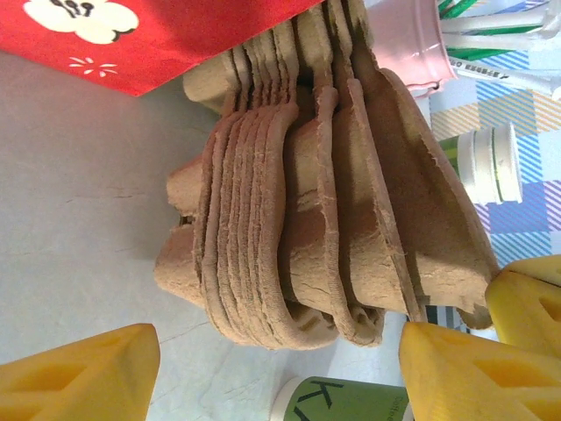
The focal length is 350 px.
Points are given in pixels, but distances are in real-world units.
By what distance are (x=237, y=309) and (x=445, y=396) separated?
6.9 centimetres

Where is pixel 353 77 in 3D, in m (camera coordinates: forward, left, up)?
(0.126, -0.029, 0.049)

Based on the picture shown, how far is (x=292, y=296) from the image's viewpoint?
11.3 centimetres

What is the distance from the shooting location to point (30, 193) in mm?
146

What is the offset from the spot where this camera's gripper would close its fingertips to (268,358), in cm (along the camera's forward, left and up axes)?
(15.8, 0.6, -7.2)

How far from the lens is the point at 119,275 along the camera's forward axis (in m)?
0.172

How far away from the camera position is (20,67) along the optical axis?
147 mm

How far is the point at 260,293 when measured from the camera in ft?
0.370

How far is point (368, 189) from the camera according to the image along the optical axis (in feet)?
0.330

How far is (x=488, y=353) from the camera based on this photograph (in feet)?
0.232

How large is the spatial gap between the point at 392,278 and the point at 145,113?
0.161 m

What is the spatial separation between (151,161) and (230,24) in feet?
0.304

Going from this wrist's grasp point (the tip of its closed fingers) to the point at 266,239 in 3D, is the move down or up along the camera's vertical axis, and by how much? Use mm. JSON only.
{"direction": "up", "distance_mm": 26}

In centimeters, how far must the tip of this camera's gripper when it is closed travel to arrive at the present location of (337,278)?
2.5

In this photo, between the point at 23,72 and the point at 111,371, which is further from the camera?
the point at 23,72

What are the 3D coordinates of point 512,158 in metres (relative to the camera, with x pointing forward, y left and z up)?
(0.344, -0.239, 0.054)

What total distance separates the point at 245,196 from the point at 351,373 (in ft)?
0.945

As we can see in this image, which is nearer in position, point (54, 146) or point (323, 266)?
point (323, 266)

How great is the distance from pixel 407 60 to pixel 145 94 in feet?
0.746

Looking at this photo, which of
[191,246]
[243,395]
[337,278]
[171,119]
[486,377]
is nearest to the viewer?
[486,377]

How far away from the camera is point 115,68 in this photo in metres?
0.157

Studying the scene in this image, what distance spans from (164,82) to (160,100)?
30 mm

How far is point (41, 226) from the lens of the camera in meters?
0.148

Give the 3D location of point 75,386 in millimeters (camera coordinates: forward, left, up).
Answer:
(61, 36, -31)

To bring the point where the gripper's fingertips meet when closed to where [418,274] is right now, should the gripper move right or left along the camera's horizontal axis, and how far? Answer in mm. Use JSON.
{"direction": "right", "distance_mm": 41}

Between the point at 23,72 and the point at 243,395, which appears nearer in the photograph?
the point at 23,72

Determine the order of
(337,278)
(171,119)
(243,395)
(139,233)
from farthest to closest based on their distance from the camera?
(243,395) > (171,119) > (139,233) > (337,278)
